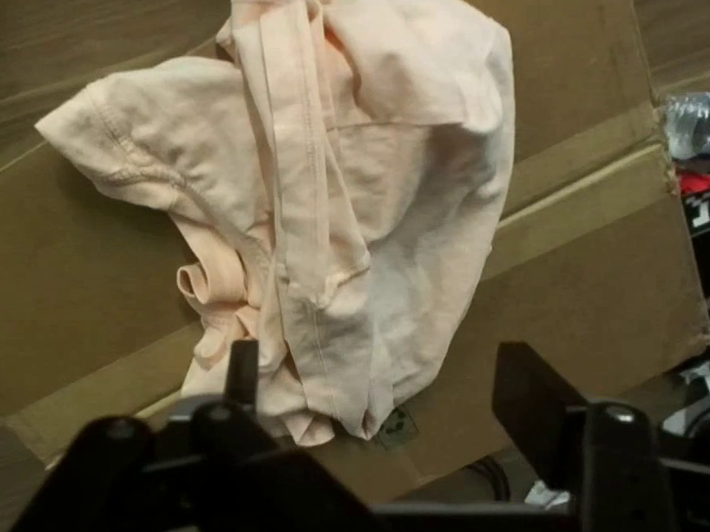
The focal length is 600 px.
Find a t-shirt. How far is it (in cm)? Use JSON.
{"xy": [416, 173], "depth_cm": 30.1}
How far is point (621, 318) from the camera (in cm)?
42.2
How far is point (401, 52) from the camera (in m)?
0.270
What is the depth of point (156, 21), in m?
0.555
